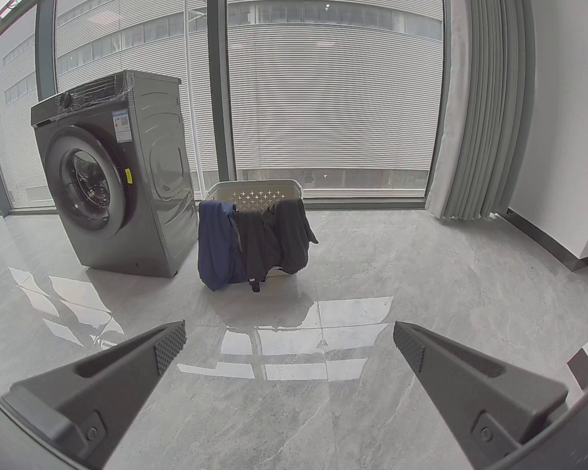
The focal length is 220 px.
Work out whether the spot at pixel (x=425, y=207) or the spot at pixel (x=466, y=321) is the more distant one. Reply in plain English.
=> Seen from the camera, of the spot at pixel (x=425, y=207) and the spot at pixel (x=466, y=321) the further one is the spot at pixel (x=425, y=207).
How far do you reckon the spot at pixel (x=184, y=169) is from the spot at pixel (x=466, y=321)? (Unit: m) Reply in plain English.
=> In the real scene, the spot at pixel (x=184, y=169) and the spot at pixel (x=466, y=321) are separated by 1.364 meters, point to point.
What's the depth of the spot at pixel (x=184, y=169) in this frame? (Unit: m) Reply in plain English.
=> Judging by eye, the spot at pixel (x=184, y=169) is 0.975 meters from the camera.
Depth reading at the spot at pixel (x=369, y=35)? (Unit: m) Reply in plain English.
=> Measured from the camera, the spot at pixel (x=369, y=35) is 1.017 meters away.
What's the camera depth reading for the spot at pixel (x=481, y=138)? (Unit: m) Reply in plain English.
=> The distance between the camera and the spot at pixel (x=481, y=138) comes out to 1.060 meters.
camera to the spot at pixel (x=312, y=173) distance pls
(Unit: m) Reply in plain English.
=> Measured from the camera, the spot at pixel (x=312, y=173) is 1.486 meters away.
